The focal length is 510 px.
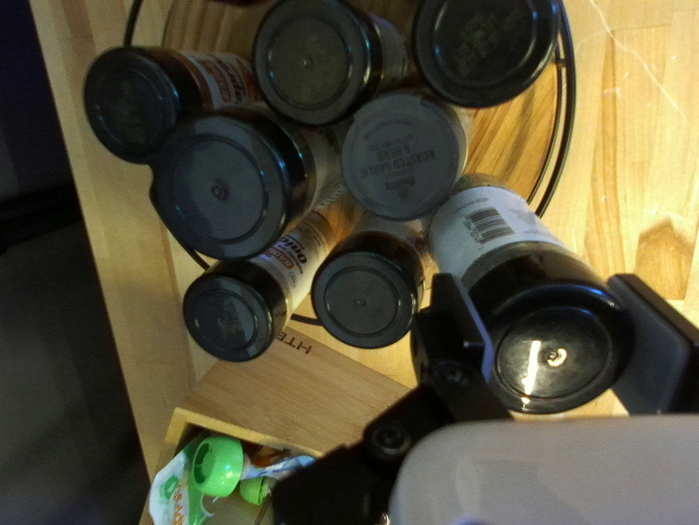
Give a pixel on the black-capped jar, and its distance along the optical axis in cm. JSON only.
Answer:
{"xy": [553, 340], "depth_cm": 13.7}

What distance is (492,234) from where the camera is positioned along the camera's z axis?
165 millimetres

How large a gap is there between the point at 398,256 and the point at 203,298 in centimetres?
8.7

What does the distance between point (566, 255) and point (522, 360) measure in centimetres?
3.3

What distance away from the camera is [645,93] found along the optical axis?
0.901 feet

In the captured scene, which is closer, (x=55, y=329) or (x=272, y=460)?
(x=272, y=460)

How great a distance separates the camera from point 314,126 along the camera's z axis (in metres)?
0.186

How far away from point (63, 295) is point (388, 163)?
0.514 meters

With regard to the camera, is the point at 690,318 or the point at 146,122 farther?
the point at 690,318

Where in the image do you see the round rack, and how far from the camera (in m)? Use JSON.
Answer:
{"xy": [507, 146], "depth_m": 0.276}

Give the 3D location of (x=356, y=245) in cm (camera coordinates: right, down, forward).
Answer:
(0.3, -0.7, 20.8)

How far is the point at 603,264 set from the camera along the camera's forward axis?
310mm

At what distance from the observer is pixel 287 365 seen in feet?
1.121

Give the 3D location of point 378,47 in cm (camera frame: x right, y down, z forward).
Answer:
(1.0, -7.4, 17.8)

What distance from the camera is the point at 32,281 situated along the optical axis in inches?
20.64

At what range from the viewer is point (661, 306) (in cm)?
13.6

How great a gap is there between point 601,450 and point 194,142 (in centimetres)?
15.4

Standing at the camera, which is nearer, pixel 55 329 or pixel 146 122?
pixel 146 122

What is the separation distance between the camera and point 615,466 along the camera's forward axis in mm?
74
